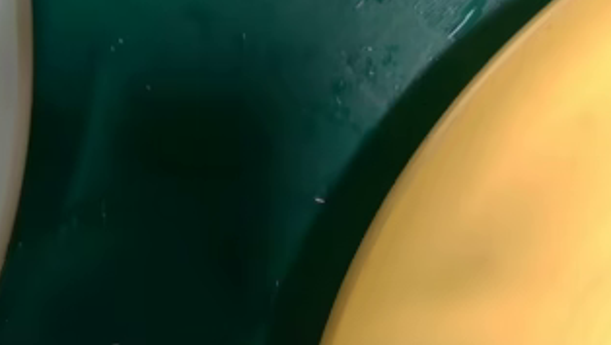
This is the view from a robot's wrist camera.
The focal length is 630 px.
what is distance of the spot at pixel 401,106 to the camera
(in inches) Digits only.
3.7
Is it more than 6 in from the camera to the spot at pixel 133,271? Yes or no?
No.
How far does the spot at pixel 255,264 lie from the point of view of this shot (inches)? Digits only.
3.9
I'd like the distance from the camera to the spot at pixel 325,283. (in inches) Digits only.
3.9
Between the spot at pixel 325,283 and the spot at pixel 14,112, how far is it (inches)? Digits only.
2.1
